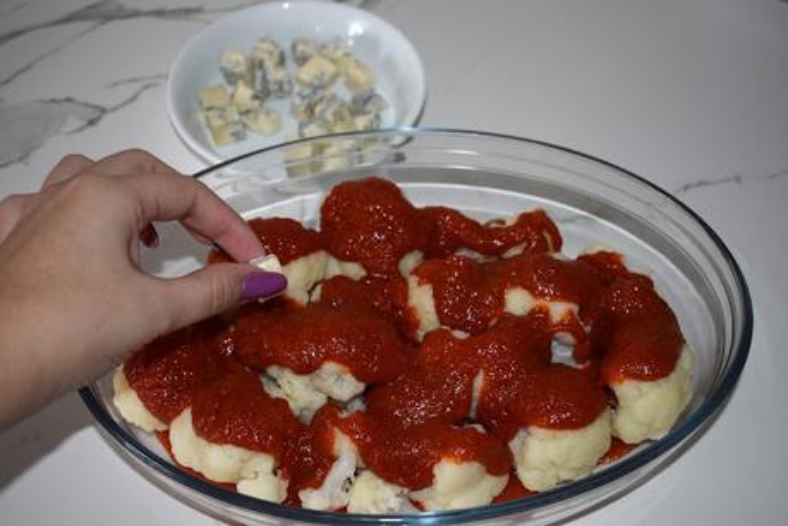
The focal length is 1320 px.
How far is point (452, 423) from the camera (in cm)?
56.8
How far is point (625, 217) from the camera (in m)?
0.660
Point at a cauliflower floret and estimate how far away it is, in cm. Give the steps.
Position in the image: (225, 461)
Endpoints: (170, 432), (285, 494)
Span in pixels = sqrt((285 - 170)^2 + (494 - 432)^2) = 131 px
Real span ≈ 5.5 cm
Distance from the camera = focal length * real span / span in pixels = 1320 * 5.5 / 131 = 55.4 cm
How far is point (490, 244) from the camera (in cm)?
63.5
